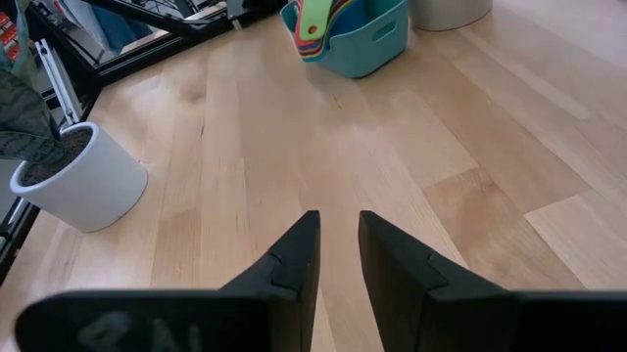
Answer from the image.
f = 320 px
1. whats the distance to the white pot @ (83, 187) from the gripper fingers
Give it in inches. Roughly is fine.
Straight-line range from the fingertips to the white pot @ (83, 187): 12 in.
